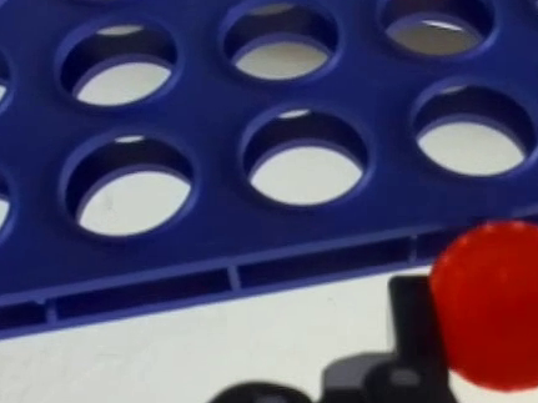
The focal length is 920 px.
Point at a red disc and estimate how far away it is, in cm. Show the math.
Position in the image: (511, 286)
Edge pixels: (496, 223), (532, 387)
Apparent size = sqrt((532 - 496)^2 + (387 - 223)^2) = 168 px
True size ≈ 2.9 cm
Distance = focal length * true size / apparent size = 920 * 2.9 / 168 = 15.9 cm
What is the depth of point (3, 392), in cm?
33.2
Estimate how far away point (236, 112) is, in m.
0.185
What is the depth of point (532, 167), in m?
0.179
